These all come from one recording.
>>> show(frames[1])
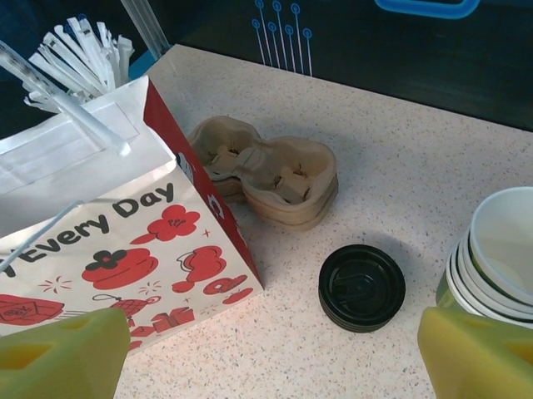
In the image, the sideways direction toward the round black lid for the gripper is right.
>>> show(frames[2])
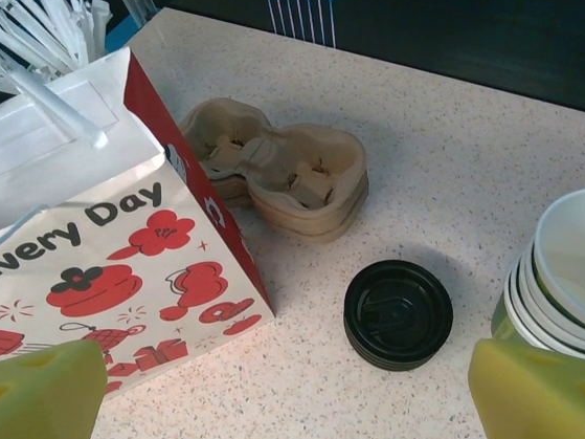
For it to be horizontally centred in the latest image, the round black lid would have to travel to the left.
